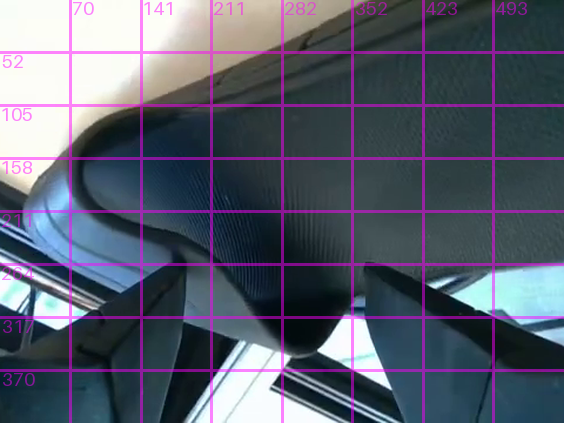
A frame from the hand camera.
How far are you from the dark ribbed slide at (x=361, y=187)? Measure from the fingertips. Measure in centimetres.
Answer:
Approx. 3.6 cm
